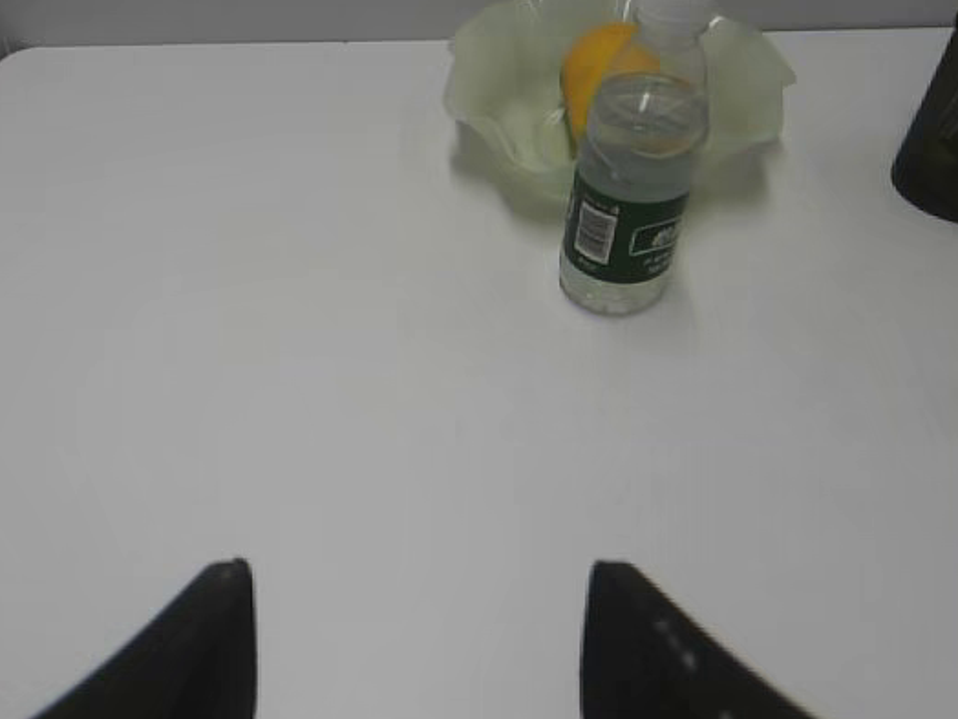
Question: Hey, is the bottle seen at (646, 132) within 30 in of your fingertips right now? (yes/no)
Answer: yes

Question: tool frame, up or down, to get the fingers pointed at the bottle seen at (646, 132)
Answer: up

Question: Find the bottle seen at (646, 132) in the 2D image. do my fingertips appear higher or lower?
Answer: lower

